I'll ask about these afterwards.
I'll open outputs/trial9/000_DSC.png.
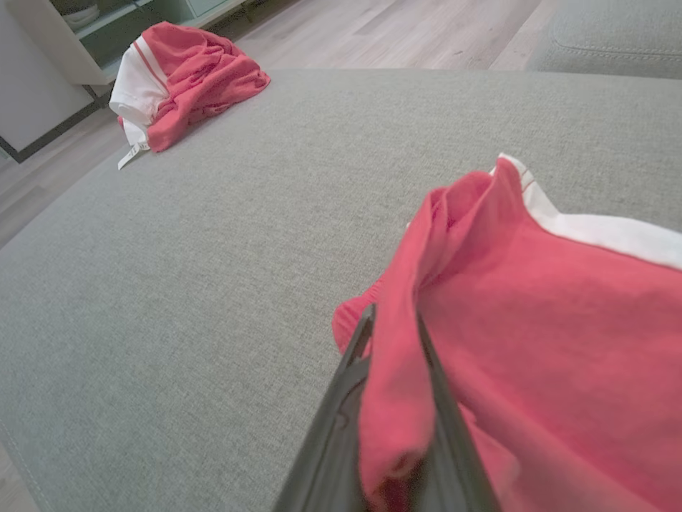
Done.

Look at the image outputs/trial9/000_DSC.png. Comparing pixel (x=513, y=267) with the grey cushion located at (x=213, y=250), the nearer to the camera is pixel (x=513, y=267).
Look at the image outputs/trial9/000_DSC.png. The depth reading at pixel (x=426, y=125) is 279 millimetres.
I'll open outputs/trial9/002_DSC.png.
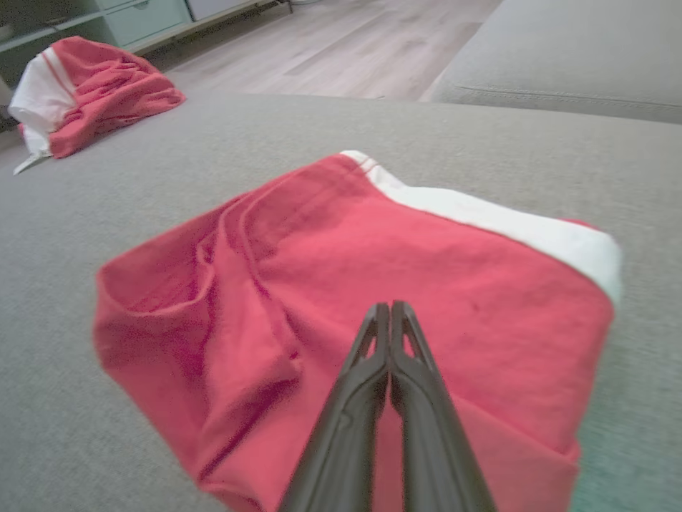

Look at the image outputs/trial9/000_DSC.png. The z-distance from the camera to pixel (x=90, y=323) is 270 millimetres.
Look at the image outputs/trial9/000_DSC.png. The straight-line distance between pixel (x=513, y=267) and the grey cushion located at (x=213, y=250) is 205 millimetres.
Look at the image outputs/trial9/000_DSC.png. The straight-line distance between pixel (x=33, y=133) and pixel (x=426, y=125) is 2201 millimetres.
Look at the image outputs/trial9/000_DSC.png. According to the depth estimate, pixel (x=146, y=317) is 250 millimetres from the camera.
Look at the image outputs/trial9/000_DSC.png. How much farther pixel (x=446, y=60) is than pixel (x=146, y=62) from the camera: 783 millimetres.
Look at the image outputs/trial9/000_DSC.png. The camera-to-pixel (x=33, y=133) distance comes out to 1821 millimetres.
